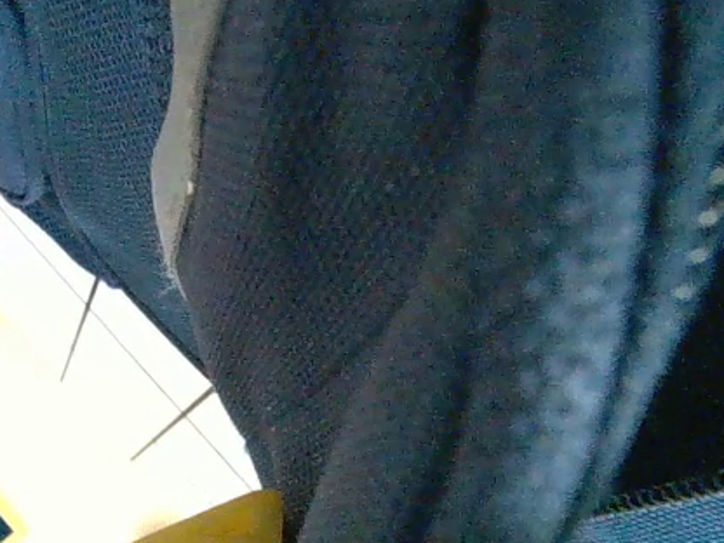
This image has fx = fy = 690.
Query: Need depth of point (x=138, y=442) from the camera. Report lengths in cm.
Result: 57.4cm
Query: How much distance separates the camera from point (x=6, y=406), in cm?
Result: 66.9cm
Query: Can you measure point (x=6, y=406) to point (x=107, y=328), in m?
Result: 0.298m
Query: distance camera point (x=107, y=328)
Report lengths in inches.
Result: 18.1in
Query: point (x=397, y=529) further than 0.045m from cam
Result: yes
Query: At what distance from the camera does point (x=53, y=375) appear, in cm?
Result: 62.9cm
